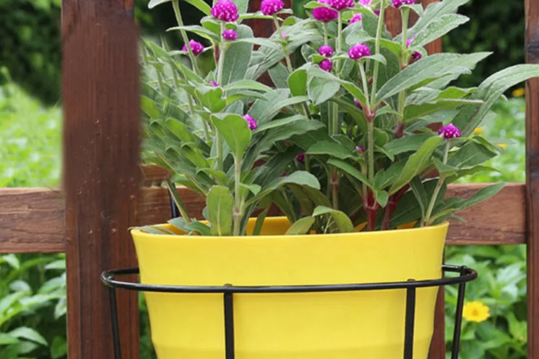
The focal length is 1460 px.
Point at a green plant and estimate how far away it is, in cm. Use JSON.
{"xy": [320, 103], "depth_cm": 94.0}
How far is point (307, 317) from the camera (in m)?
0.893
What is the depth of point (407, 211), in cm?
96.3
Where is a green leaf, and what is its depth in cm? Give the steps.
Location: (416, 163)
Endpoints: (390, 194), (438, 136)
Size in pixels = √((438 - 390)² + (194 - 136)²) = 75 px
True size ≈ 4.7 cm
Distance = focal length · true size / size in pixels = 1460 · 4.7 / 75 = 91.5 cm
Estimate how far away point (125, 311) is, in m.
1.061
